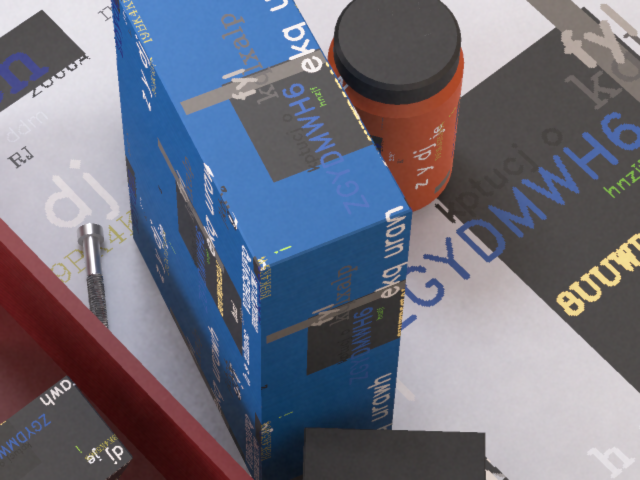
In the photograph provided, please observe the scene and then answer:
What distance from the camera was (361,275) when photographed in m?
0.97

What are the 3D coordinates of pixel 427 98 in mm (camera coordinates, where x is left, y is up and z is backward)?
(-47, 62, -1095)

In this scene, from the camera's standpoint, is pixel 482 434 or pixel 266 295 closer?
pixel 266 295

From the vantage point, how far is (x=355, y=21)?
110.0 cm

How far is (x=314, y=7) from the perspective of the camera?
123.8 cm

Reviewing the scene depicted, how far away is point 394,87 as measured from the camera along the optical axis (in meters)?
1.08

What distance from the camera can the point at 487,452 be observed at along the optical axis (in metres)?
1.12

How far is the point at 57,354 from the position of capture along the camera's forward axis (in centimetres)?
112.0

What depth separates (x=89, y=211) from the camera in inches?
46.30

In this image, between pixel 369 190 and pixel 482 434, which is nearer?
pixel 369 190

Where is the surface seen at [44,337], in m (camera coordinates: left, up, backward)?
(0.124, -0.044, -1.120)

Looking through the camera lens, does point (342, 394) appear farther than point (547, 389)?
No

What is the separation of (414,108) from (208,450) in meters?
0.18

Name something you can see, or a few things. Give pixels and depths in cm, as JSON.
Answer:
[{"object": "bolt", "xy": [93, 268], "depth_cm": 114.9}]

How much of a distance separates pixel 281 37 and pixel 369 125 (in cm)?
13.6

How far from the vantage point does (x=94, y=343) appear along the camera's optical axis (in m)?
1.06

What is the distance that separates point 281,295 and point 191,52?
0.10 meters

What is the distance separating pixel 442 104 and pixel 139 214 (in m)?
0.15
